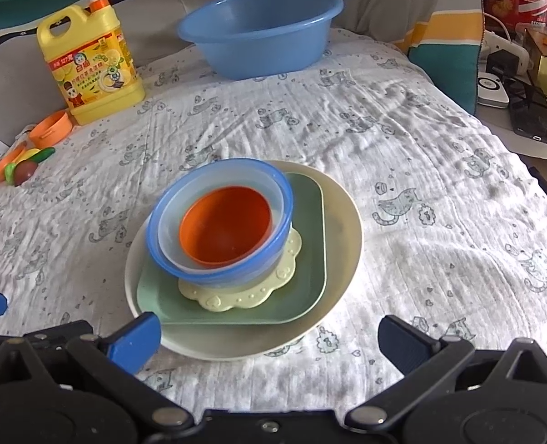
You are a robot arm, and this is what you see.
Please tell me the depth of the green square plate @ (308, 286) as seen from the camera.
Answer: 21.9 cm.
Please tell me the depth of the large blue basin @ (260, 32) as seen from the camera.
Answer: 40.1 cm.
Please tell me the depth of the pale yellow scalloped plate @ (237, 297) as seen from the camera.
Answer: 22.6 cm.
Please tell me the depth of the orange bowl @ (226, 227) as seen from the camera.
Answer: 24.2 cm.
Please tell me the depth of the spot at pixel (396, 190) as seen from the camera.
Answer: 28.3 cm.
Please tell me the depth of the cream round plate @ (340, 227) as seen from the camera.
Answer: 24.4 cm.
